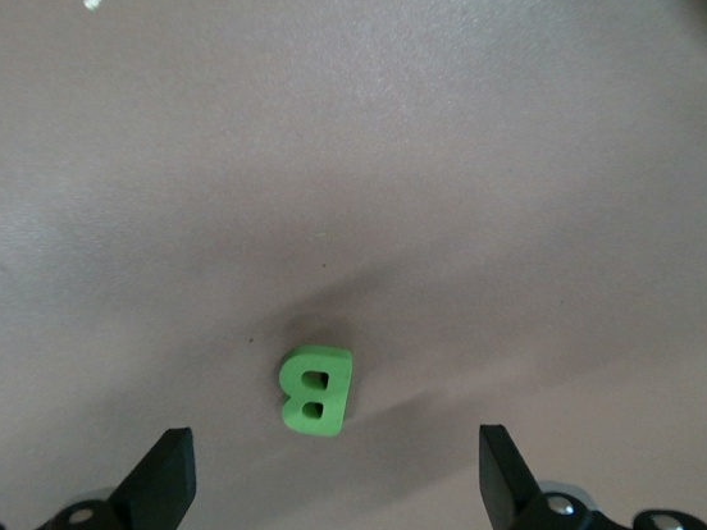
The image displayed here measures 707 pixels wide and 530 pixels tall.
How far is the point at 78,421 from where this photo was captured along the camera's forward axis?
0.604 feet

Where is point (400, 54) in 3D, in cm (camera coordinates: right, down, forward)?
(1.5, -6.7, 15.5)

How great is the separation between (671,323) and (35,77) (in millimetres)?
234

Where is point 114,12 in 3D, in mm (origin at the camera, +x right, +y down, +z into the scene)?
(-73, -77, 150)

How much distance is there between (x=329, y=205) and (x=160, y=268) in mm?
62

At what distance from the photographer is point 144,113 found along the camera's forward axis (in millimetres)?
158

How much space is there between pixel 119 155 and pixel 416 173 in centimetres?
9.7

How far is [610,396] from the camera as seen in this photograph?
188mm

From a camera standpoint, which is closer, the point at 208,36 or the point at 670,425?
the point at 208,36

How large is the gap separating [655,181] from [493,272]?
64 millimetres

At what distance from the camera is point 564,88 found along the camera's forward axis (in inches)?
6.25

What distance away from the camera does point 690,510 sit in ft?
0.66

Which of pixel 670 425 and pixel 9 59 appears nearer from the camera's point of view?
pixel 9 59

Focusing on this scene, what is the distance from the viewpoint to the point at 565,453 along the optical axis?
0.19 metres

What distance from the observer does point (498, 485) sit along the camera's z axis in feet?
0.41

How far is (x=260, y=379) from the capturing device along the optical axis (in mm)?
182

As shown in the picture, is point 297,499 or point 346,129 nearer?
point 346,129

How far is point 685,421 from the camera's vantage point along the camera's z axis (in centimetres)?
19.2

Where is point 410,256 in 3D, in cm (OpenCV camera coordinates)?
(2.0, -0.3, 17.2)

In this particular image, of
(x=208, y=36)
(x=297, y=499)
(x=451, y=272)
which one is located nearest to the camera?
(x=208, y=36)

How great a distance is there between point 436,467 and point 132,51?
18.1 centimetres

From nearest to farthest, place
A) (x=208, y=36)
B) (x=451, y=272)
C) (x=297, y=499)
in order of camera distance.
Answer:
(x=208, y=36) < (x=451, y=272) < (x=297, y=499)

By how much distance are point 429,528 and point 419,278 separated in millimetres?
106
